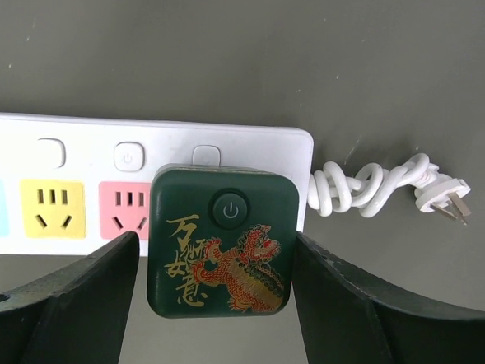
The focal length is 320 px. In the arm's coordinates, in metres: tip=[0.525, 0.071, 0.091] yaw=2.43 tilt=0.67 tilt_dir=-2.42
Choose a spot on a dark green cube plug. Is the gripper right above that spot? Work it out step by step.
Dark green cube plug: pixel (222, 236)
Going straight down, the gripper lands at: (213, 238)
Offset right in the picture ~ 0.001 m
Offset up in the picture ~ 0.008 m
Picture right, in the arm's axes = (cos(yaw), sin(yaw)) = (cos(2.43), sin(2.43)) = (-0.757, 0.653)
Picture up, in the arm's axes = (-sin(yaw), cos(yaw)) = (-0.653, -0.757)
Move = offset right * picture right + offset up * picture up = 0.001 * (-0.757, 0.653) + 0.008 * (-0.653, -0.757) = (-0.006, -0.005) m
Target = tip + move = (0.525, 0.071) + (-0.006, -0.005) = (0.519, 0.066) m
Distance to move = sqrt((-0.006)**2 + (-0.005)**2) = 0.008 m
Lined up (within 0.02 m)? 0.008 < 0.02, so yes
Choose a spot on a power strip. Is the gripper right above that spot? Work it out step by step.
Power strip: pixel (52, 185)
Going straight down, the gripper lands at: (213, 238)
Offset right in the picture ~ -0.083 m
Offset up in the picture ~ 0.018 m
Picture right, in the arm's axes = (cos(yaw), sin(yaw)) = (cos(2.43), sin(2.43)) = (-0.757, 0.653)
Picture up, in the arm's axes = (-sin(yaw), cos(yaw)) = (-0.653, -0.757)
Move = offset right * picture right + offset up * picture up = -0.083 * (-0.757, 0.653) + 0.018 * (-0.653, -0.757) = (0.051, -0.068) m
Target = tip + move = (0.525, 0.071) + (0.051, -0.068) = (0.576, 0.003) m
Distance to move = sqrt(0.051**2 + (-0.068)**2) = 0.085 m
Lined up (within 0.02 m)? 0.085 >= 0.02, so no
